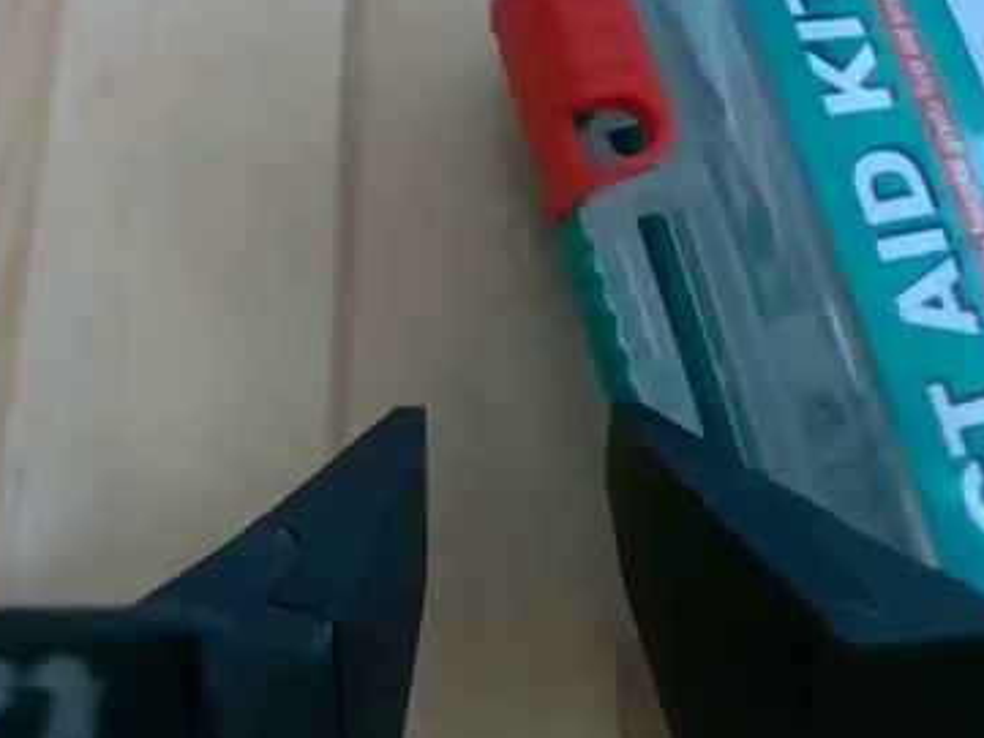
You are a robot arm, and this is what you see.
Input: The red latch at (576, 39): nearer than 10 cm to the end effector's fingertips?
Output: yep
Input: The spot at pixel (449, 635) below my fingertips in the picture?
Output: yep
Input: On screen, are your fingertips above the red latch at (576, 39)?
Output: nope
